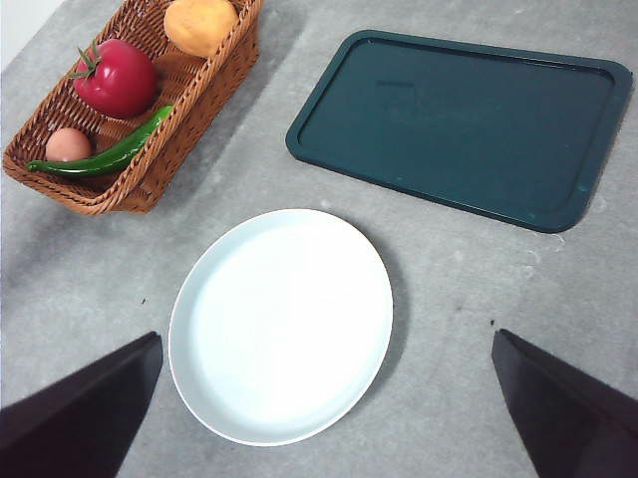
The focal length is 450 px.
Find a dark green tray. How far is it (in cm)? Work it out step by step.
Pixel: (459, 123)
Opposite edges: (322, 74), (607, 155)
Apparent size = sqrt((607 - 322)^2 + (155 - 74)^2) = 296 px
Actual size: about 26.8 cm
Depth = focal length * actual size / apparent size = 450 * 26.8 / 296 = 40.7 cm
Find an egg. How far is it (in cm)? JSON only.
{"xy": [66, 144], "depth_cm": 47.4}
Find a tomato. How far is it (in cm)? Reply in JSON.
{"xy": [116, 79], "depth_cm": 47.4}
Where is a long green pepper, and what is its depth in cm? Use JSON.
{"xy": [105, 153], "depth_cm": 45.5}
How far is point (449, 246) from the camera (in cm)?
34.8
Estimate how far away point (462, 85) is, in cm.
40.8
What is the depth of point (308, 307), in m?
0.356
